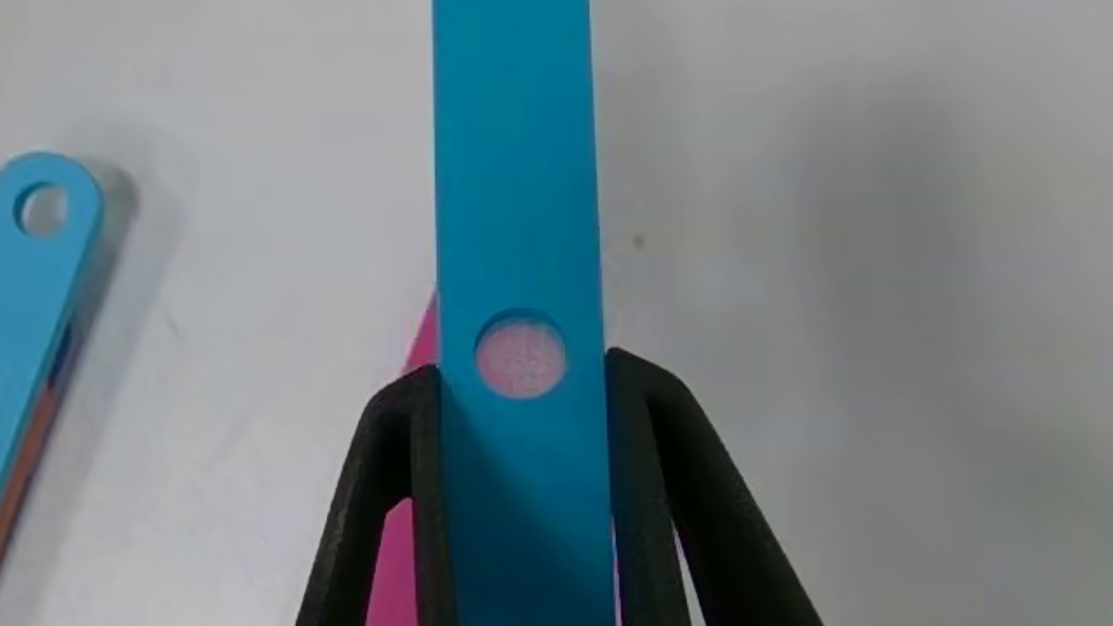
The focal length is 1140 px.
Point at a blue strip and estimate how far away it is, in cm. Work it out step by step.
Position in the image: (515, 89)
Edge pixels: (445, 401), (603, 394)
Apparent span = √((603 − 445)² + (401 − 394)²) = 158 px
Real span ≈ 1.8 cm
Depth = focal length × real span / apparent span = 1140 × 1.8 / 158 = 13.0 cm
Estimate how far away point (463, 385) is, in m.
0.13
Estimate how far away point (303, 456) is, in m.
0.19
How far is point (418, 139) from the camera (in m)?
0.20
